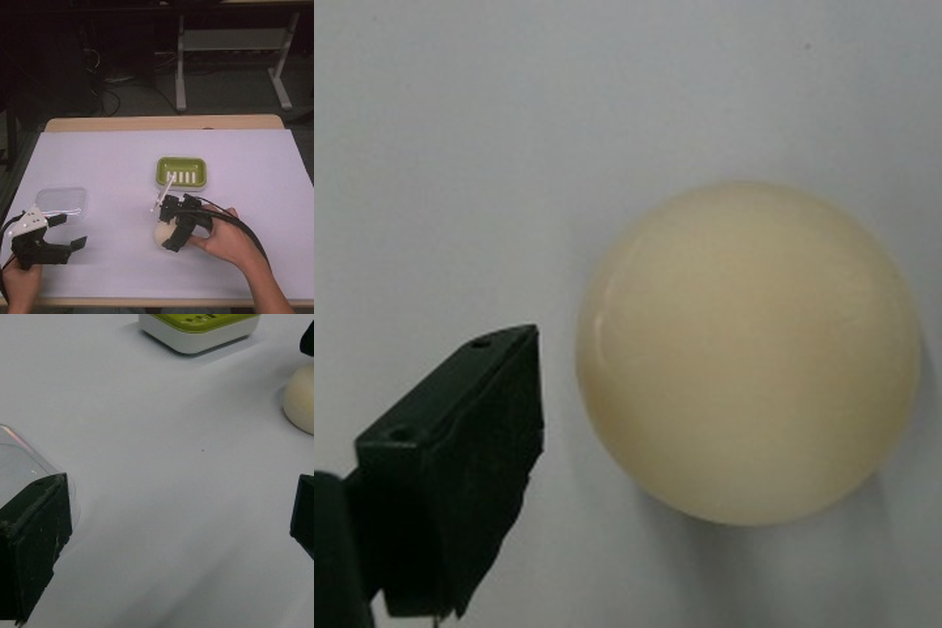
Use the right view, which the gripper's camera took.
- Is the white worktop at column 412, row 158 nearer to the camera than the cream soap bar at column 750, row 354, or the other way round?
- The cream soap bar.
- Not the length, the width: how wide is the cream soap bar at column 750, row 354?
- 6.3 cm.
